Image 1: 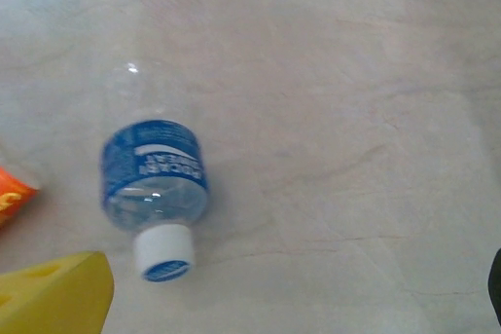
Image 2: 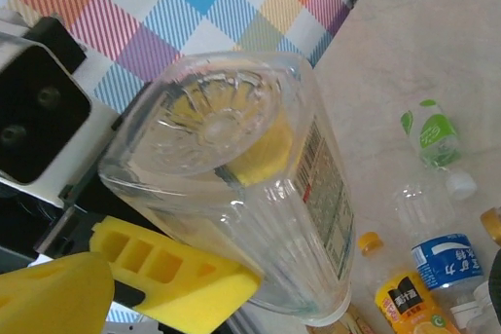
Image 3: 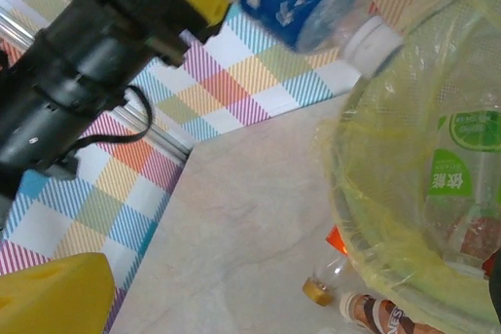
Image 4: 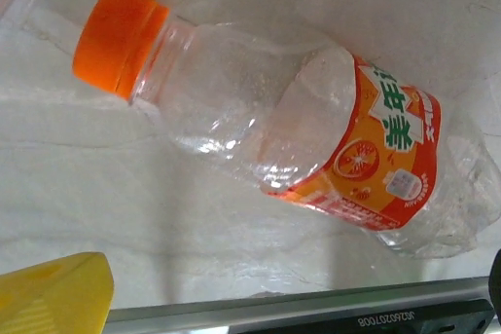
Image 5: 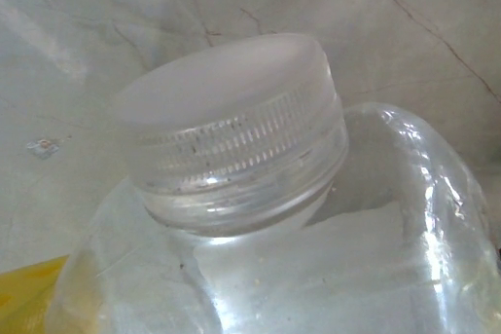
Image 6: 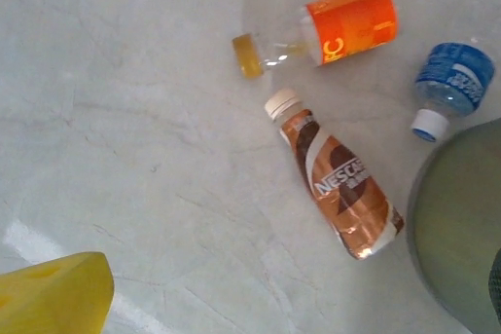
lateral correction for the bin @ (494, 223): Right
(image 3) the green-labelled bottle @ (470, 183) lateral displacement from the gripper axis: 12.9 cm to the right
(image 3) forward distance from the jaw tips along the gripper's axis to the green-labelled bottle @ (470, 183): 17.1 cm
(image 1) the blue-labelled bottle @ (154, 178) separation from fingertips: 14.7 cm
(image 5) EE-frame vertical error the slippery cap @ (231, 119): 3.7 cm up
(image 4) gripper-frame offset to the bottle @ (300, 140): 0.0 cm to the left, 2.3 cm up, 2.4 cm forward
